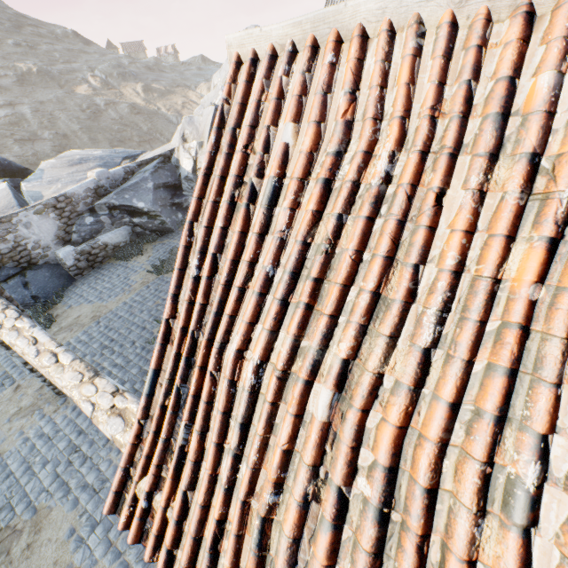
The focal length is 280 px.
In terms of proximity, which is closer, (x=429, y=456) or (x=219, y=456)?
(x=429, y=456)

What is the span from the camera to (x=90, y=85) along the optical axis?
52594mm

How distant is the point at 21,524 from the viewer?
16.8 feet

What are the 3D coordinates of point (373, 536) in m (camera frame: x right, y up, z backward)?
(0.47, -1.33, -1.50)

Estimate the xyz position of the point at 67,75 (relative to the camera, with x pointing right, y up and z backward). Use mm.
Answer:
(-40710, 39045, -53281)

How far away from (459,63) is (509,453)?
2124 millimetres

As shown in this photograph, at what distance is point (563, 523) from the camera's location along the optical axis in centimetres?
119

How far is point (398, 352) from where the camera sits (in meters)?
1.61

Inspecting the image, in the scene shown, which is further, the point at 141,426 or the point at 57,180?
the point at 57,180

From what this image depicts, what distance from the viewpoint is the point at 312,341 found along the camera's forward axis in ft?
5.89

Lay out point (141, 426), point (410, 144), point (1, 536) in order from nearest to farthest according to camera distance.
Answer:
1. point (410, 144)
2. point (141, 426)
3. point (1, 536)

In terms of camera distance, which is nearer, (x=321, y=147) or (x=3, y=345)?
(x=321, y=147)

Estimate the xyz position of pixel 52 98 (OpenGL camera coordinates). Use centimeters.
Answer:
(-3661, 2944, -4497)

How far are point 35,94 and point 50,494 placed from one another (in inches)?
2457

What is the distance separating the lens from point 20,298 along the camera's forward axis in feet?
33.1

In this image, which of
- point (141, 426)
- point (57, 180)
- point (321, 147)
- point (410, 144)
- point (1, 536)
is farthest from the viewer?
point (57, 180)

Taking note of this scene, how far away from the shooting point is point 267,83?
91.8 inches

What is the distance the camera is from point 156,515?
2246mm

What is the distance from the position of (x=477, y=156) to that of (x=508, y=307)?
809 millimetres

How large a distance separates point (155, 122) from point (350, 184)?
5549cm

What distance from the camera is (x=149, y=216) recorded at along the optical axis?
1352cm

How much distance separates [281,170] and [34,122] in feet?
173

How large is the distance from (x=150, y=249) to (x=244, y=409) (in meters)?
12.7
